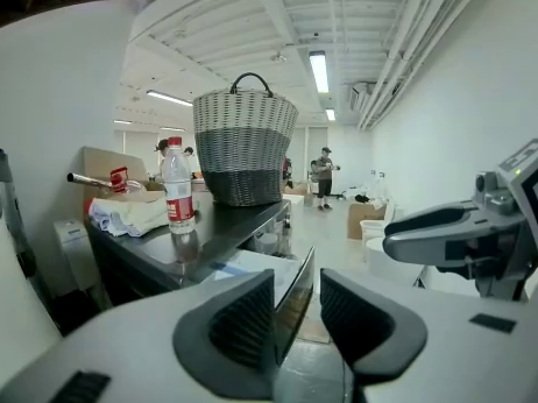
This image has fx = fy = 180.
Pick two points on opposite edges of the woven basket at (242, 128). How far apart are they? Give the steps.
Physical size ~ 36.8 cm
Opposite edges: (196, 139), (290, 139)
Apparent size = 290 - 196 = 94 px
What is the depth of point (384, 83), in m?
2.278
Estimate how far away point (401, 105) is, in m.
2.583
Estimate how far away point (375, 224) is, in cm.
242.5
